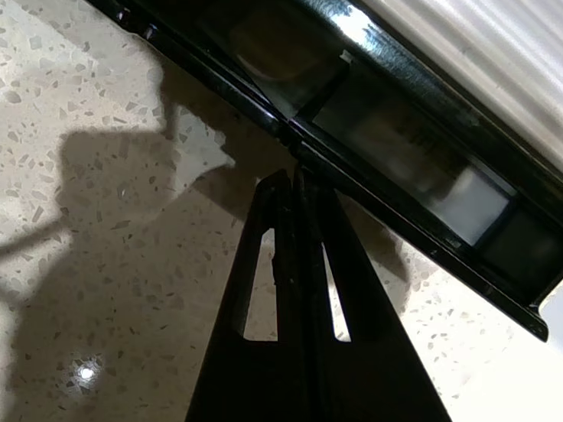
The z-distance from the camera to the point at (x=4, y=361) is 0.18m.
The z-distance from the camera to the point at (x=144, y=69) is 0.16m.
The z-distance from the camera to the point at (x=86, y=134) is 0.16m.
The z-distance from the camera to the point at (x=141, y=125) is 0.16m.
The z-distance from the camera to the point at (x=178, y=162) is 0.17m.
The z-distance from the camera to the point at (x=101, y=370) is 0.18m.
